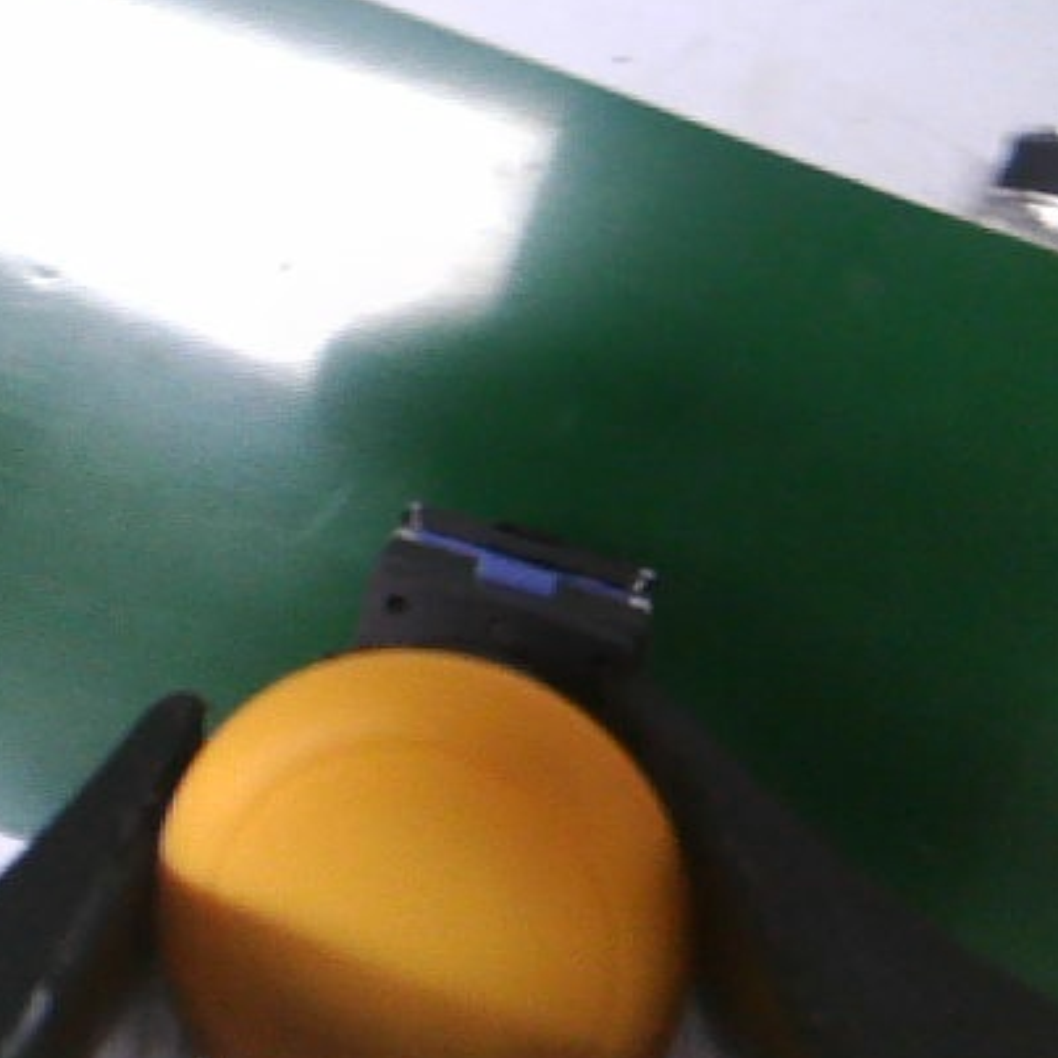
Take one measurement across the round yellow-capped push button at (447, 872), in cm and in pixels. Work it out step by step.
Real size ≈ 3.6 cm
Endpoints: (161, 872), (683, 872)
Size in the image = 683 - 161 = 522 px
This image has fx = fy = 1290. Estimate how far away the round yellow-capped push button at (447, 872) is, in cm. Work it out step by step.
Distance = focal length * real size / size in the image = 1290 * 3.6 / 522 = 8.9 cm
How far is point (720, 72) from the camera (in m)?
0.28
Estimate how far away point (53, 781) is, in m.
0.22
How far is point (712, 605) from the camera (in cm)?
21.2
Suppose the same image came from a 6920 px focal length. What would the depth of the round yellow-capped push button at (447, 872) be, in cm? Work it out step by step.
Distance = focal length * real size / size in the image = 6920 * 3.6 / 522 = 47.7 cm
